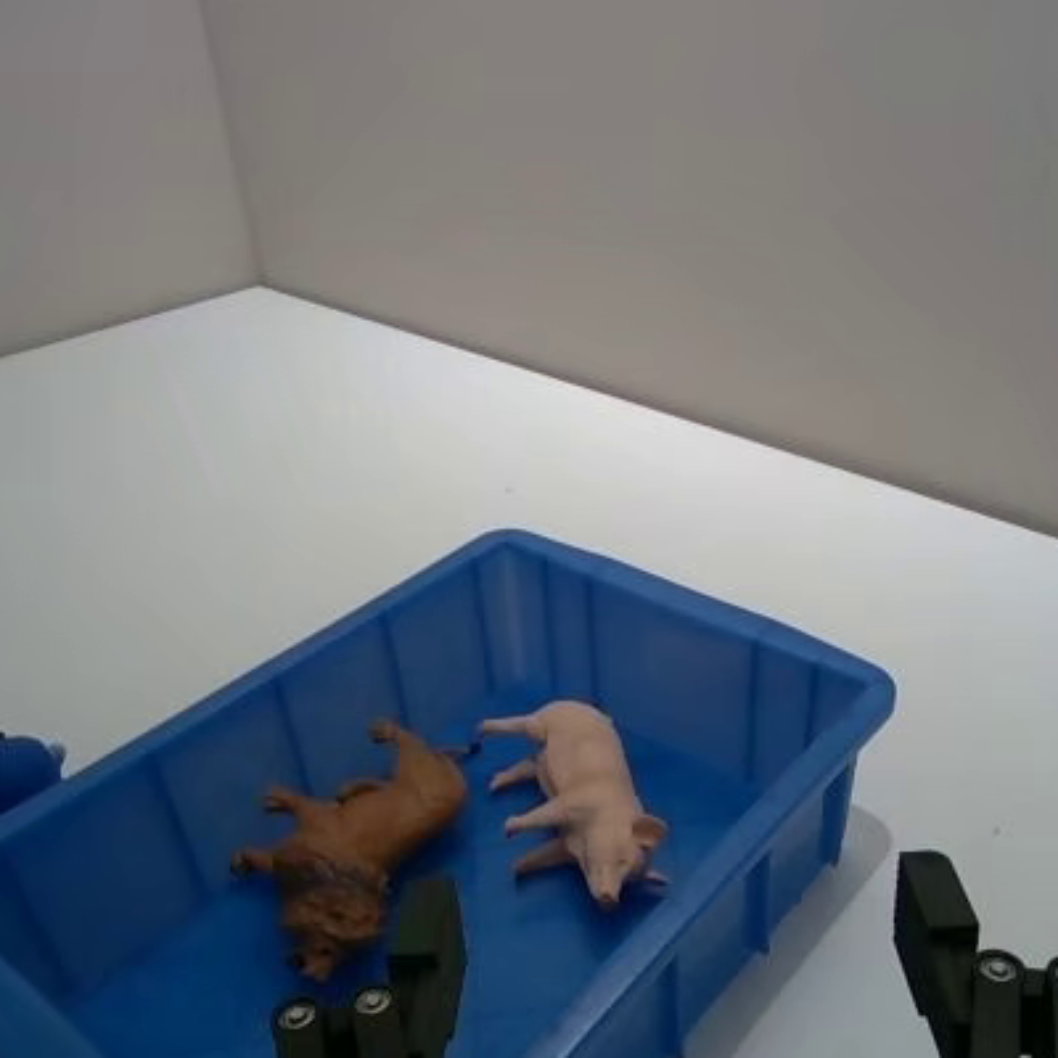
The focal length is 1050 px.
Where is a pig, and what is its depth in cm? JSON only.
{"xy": [596, 813], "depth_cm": 34.6}
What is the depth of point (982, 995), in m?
0.15
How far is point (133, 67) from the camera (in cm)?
76.1
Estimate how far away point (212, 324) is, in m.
0.82
